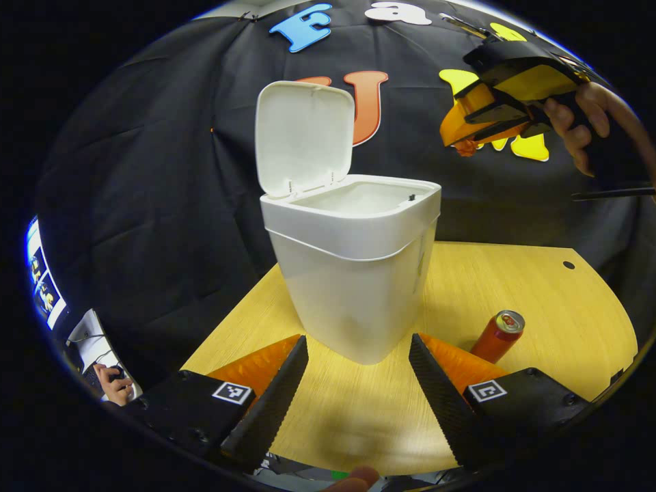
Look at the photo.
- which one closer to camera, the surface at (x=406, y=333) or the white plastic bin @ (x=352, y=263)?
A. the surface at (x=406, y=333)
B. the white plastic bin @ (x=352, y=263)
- B
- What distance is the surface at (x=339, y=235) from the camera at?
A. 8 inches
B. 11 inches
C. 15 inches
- A
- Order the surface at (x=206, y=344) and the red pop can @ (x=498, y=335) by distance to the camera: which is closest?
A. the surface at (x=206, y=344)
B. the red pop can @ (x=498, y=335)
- B
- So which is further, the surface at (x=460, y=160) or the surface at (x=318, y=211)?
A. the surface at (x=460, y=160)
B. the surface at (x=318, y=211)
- A
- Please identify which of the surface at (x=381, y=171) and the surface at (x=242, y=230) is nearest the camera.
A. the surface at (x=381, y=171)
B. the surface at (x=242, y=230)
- A
